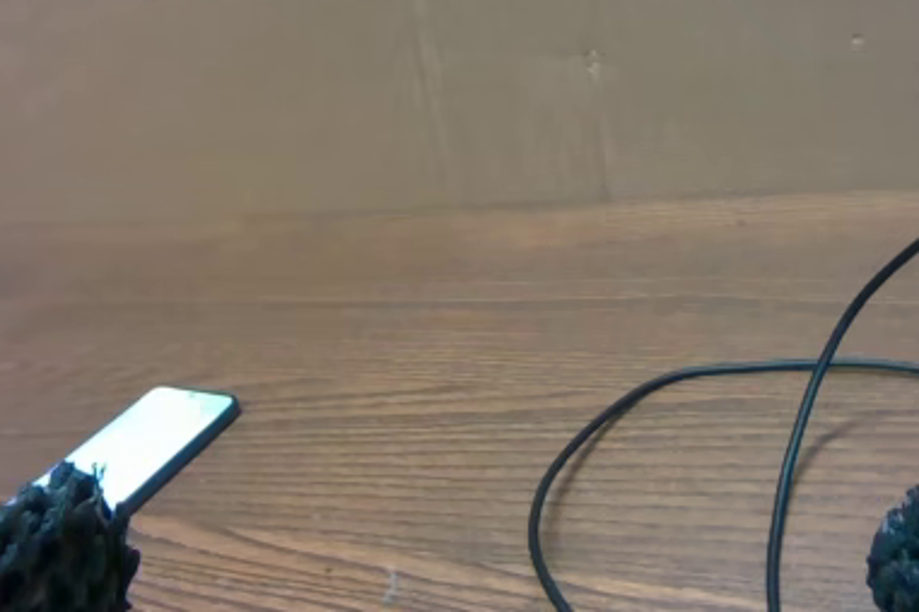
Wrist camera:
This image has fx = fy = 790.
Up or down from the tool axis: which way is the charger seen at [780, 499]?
You'd move down.

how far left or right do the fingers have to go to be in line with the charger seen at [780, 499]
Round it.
Just about 11 cm right.

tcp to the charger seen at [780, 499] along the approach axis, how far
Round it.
Close to 18 cm.

